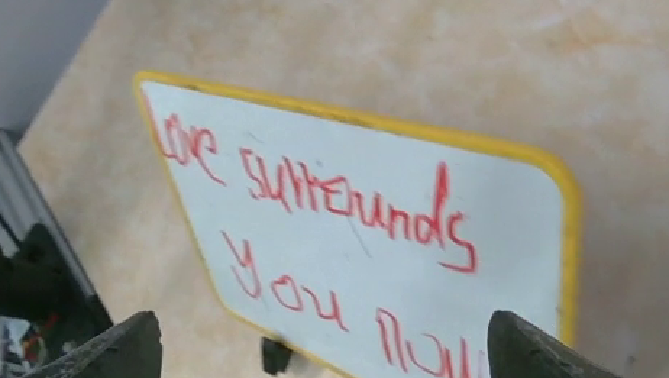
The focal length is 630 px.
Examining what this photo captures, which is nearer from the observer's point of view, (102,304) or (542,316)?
(542,316)

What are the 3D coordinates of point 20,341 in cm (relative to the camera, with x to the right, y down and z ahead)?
(-35.8, 17.4, 70.5)

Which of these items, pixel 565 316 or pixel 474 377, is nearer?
pixel 565 316

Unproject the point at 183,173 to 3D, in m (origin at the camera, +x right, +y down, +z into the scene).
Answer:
(-0.104, -0.010, 0.437)

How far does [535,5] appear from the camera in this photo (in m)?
0.467

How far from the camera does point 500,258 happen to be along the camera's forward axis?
0.902 ft

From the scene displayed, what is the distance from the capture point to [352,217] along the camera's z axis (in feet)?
1.092

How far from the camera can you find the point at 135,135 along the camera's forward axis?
2.298 ft

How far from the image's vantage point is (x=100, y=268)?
2.192 ft

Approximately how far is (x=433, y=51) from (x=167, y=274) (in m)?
0.324

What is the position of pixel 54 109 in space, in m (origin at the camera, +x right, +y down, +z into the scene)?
(-0.360, -0.101, 0.817)

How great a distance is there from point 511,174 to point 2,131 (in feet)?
2.714

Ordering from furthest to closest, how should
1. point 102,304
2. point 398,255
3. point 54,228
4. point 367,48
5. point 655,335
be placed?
point 54,228 > point 102,304 > point 367,48 > point 655,335 > point 398,255

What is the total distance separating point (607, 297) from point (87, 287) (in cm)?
52.4

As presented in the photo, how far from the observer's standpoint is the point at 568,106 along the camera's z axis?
1.406 ft

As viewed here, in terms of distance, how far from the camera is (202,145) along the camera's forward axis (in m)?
0.400

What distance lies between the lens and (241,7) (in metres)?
0.660

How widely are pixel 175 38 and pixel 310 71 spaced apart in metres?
0.212

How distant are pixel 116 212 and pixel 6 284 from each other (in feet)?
0.427

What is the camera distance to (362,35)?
554 millimetres

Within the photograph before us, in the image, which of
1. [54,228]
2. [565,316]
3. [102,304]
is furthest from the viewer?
[54,228]

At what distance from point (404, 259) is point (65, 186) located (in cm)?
56.1

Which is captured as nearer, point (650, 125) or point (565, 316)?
point (565, 316)
